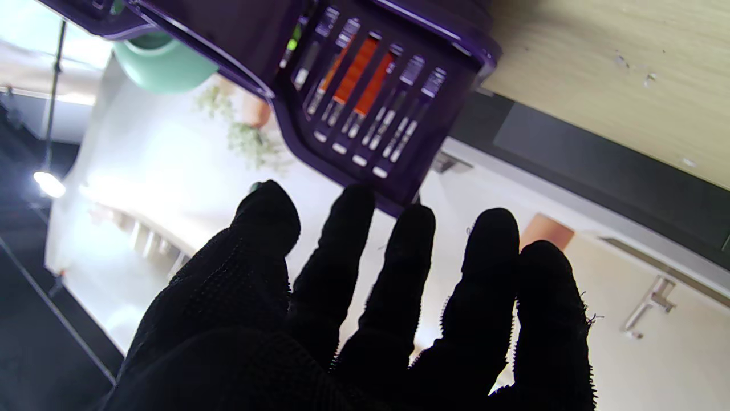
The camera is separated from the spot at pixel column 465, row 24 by 0.227 m.
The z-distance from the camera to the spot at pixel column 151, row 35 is 0.285 m.
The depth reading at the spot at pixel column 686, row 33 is 0.202 m.
